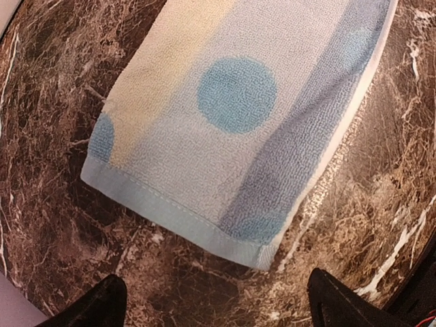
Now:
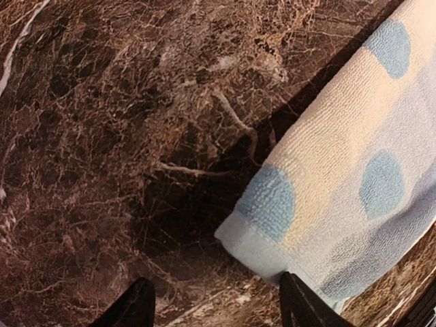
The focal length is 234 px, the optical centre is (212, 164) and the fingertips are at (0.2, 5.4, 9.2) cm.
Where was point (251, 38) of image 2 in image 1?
[98, 43]
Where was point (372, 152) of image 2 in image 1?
[204, 66]
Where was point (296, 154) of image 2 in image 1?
[112, 96]
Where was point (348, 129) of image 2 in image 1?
[159, 60]
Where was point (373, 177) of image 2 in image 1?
[215, 87]
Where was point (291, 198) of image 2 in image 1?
[109, 127]
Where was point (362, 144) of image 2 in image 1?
[184, 64]
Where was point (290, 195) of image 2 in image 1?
[108, 125]
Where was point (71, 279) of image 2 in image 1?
[53, 243]
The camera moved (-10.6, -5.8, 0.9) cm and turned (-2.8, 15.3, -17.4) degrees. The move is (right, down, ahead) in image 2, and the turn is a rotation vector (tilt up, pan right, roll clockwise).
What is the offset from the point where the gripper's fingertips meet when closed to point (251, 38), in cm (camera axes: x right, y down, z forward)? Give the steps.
Match in image 1: (98, 43)
Lens distortion: too large to triangulate
Depth by eye: about 10.5 cm
Right of the camera: about 2.0 cm
Down from the camera: about -6.3 cm
From the fingertips = (right, down, depth) - fingertips = (2.0, -6.3, 10.5) - (0.2, 5.4, 9.2) = (1.8, -11.7, 1.3) cm
If I closed now, would that point be between the fingertips? no
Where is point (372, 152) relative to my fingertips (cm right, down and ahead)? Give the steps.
Match in image 1: (204, 66)
Lens distortion: too large to triangulate
Depth by eye: about 11.0 cm
Right of the camera: about 9.0 cm
Down from the camera: about -0.6 cm
From the fingertips = (right, down, depth) - fingertips = (9.0, -0.6, 11.0) - (0.2, 5.4, 9.2) = (8.8, -6.0, 1.8) cm
If I closed now, would that point be between the fingertips? no
